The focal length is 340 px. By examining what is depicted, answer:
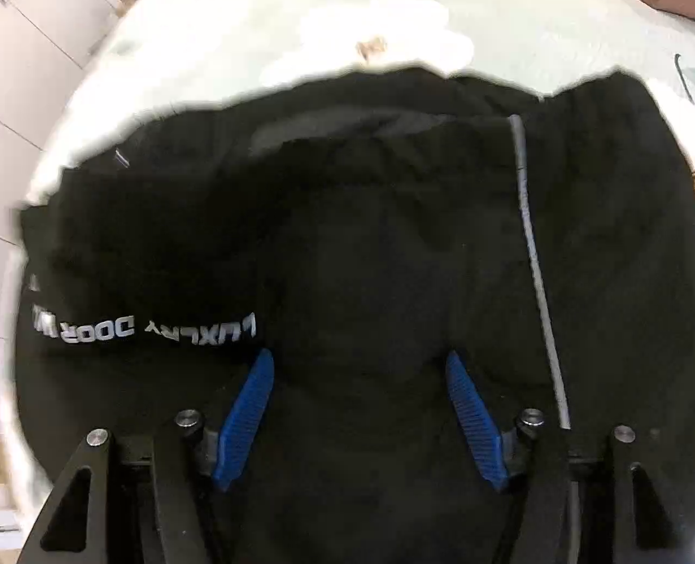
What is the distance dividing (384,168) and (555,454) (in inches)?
4.85

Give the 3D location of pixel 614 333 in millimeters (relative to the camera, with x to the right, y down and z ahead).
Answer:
(126, 26, 120)

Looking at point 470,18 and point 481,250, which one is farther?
point 470,18

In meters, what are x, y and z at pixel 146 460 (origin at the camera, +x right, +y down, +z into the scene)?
(-0.051, 0.045, 0.064)

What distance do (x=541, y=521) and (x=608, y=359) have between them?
0.114 m

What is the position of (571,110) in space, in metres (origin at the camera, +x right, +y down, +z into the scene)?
(0.126, -0.096, 0.138)

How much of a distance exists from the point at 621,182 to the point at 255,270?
0.629ft

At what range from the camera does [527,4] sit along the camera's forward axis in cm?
23.6

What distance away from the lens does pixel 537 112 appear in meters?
0.141

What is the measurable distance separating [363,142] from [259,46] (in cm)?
31.0

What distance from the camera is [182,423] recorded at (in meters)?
0.075

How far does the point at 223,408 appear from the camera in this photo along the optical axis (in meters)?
0.085

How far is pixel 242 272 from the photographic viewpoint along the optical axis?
0.142 m

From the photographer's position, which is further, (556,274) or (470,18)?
(470,18)

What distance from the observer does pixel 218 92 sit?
31.2 centimetres

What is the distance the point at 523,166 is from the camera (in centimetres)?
13.9

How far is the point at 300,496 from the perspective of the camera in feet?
0.383

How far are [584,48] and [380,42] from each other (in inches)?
8.30

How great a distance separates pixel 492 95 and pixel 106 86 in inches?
27.91

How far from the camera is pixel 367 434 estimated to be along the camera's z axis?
0.124m
